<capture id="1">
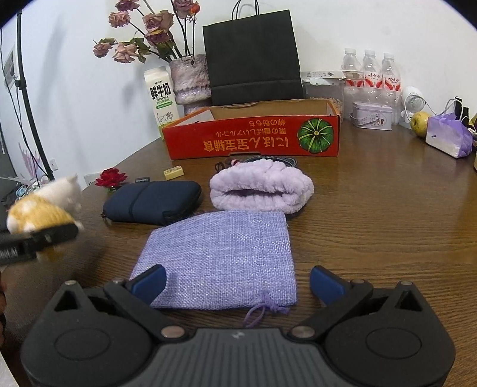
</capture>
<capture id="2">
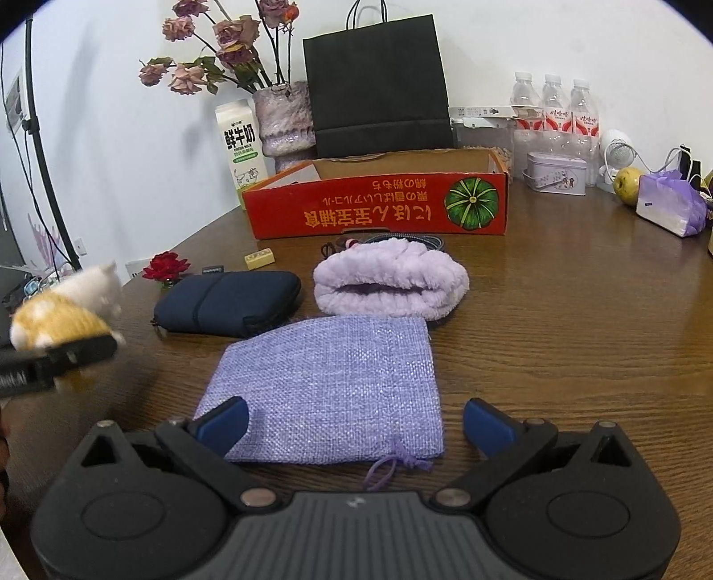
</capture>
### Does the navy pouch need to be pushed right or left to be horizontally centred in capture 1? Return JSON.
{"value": "right"}

